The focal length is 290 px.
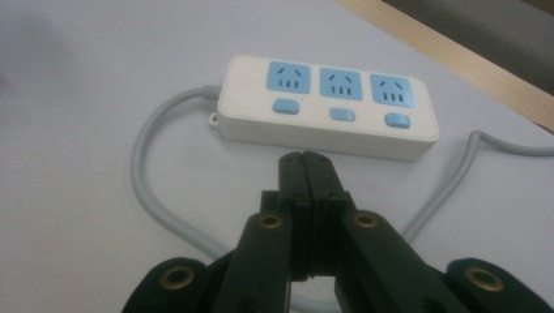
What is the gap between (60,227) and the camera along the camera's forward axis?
0.180 meters

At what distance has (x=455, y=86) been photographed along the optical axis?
0.287 metres

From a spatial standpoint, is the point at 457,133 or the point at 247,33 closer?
the point at 457,133

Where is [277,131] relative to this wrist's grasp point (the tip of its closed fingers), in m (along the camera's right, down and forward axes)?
(-0.008, -0.025, 0.097)

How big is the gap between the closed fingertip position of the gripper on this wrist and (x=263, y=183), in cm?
9.9

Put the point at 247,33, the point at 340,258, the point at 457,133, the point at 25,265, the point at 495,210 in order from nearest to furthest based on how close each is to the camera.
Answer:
1. the point at 340,258
2. the point at 25,265
3. the point at 495,210
4. the point at 457,133
5. the point at 247,33

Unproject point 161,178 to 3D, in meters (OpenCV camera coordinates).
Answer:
(-0.083, 0.016, 0.204)

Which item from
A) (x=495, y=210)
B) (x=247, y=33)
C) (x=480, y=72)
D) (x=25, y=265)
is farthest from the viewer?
(x=480, y=72)

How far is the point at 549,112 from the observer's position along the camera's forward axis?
0.311m

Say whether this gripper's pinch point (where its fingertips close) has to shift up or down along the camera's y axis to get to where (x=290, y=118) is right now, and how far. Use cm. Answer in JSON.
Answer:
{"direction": "up", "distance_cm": 3.4}

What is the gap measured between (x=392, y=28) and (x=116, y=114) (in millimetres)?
344

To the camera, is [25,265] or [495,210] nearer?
[25,265]

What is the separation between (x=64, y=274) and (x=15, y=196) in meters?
0.069

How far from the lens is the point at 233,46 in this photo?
0.291m

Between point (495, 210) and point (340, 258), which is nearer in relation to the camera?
point (340, 258)

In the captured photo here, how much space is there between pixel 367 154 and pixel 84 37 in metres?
0.292

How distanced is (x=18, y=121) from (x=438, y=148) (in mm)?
340

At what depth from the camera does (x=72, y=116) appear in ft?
0.742

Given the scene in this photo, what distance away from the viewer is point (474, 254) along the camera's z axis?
0.637ft

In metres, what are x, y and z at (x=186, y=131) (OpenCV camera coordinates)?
(-0.072, -0.020, 0.227)

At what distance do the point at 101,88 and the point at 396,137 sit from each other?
0.809 ft

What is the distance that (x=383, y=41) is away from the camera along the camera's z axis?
12.54 inches

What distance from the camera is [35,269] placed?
166 mm

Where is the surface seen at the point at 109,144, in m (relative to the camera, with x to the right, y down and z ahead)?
(-0.128, -0.009, 0.215)

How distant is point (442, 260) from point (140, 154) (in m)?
0.223

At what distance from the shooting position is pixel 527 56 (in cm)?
113.4

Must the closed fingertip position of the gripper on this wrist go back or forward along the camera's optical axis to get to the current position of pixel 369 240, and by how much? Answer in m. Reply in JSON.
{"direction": "back", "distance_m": 0.048}
